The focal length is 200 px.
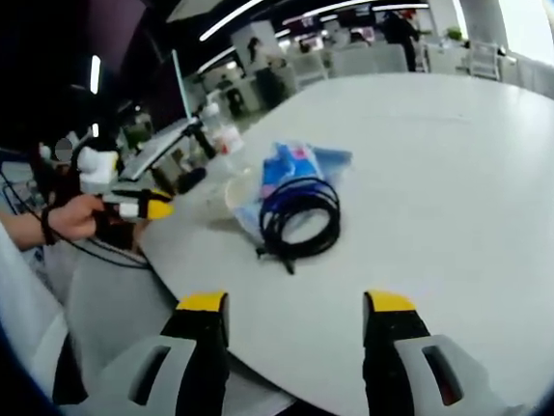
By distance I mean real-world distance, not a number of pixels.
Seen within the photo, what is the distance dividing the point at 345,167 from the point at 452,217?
0.184m

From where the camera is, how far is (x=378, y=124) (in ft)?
1.323

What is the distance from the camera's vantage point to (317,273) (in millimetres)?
223

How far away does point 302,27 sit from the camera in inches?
97.24

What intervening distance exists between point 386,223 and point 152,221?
56.7cm

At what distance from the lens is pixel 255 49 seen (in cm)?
278.8

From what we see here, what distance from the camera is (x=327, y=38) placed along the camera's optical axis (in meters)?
2.431

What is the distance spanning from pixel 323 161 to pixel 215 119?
238 millimetres

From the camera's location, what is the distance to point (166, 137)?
0.535 meters

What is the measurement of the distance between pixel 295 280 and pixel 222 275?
11.1cm

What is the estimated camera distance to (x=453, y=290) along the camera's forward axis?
0.443 ft

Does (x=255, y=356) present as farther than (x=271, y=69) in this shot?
No

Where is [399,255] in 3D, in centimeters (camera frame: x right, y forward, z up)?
(13.4, 19.4, -5.4)

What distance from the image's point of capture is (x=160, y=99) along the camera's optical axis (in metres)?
0.556

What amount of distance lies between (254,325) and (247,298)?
38 millimetres

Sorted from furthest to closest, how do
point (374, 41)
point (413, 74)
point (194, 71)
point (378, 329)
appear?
1. point (194, 71)
2. point (374, 41)
3. point (413, 74)
4. point (378, 329)

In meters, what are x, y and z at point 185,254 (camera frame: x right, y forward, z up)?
(-0.167, 0.343, -0.085)

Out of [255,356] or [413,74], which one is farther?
[413,74]

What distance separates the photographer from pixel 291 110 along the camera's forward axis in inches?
27.92

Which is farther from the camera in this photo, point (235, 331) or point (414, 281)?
point (235, 331)

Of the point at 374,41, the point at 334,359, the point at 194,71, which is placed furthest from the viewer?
the point at 194,71

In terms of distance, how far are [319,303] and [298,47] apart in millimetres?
3564

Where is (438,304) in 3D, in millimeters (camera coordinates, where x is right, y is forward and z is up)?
(154, 135, -96)
